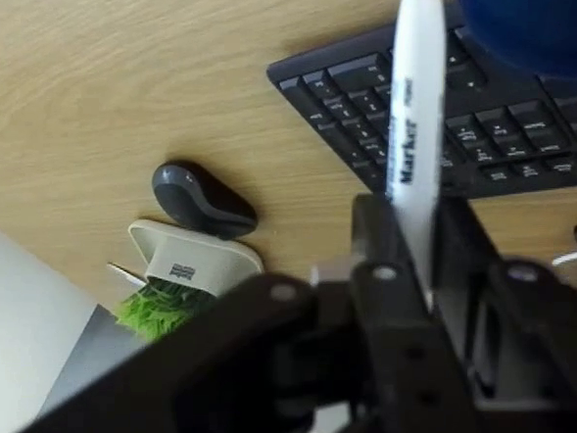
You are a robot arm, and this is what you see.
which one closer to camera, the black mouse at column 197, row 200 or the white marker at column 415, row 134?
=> Pretty sure it's the white marker.
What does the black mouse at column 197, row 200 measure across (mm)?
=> I'd estimate 49 millimeters.
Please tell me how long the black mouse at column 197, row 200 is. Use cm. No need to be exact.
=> About 9 centimeters, I think.
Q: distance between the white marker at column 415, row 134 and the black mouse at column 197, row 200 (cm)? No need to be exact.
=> Around 43 centimeters, point to point.
